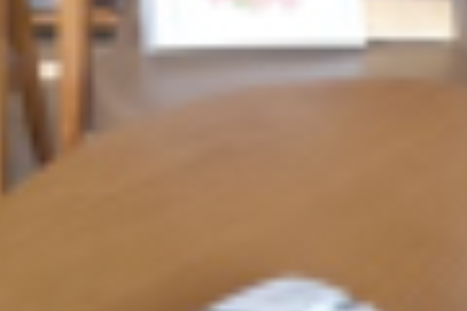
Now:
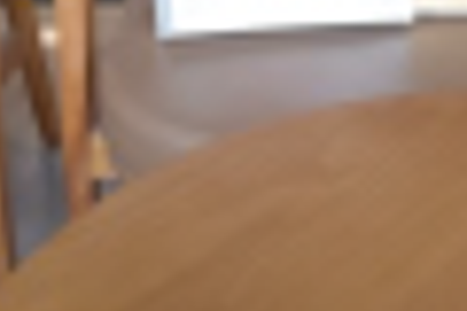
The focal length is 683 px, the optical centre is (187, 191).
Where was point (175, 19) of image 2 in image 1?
[158, 36]
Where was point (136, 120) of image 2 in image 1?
[124, 113]
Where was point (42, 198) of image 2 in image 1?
hidden
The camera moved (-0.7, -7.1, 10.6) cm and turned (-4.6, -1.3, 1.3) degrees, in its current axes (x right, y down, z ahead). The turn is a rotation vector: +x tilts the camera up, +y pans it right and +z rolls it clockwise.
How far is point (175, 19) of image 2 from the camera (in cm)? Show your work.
In image 1: (158, 36)
Lens distortion: small
With the camera's turn undone = (158, 36) rotated by (4.6, 1.3, -1.3) degrees = (169, -22)
Disparity in y = -22 - 19 = -41 px
Pixels from centre = -22 - 191 = -213 px
Depth = (focal length × move down - pixels from centre × move ahead) / disparity = (683 × (-7.1) - (-213) × 10.6) / (-41) = (-4849.3 - (-2257.8)) / (-41) = -2591.5 / (-41) = 63.2 cm
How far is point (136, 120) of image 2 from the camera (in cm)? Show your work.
In image 1: (124, 113)
Lens distortion: small
With the camera's turn undone = (124, 113) rotated by (4.6, 1.3, -1.3) degrees = (137, 58)
Disparity in y = 58 - 120 = -62 px
Pixels from centre = 58 - 191 = -133 px
Depth = (focal length × move down - pixels from centre × move ahead) / disparity = (683 × (-7.1) - (-133) × 10.6) / (-62) = (-4849.3 - (-1409.8)) / (-62) = -3439.5 / (-62) = 55.5 cm
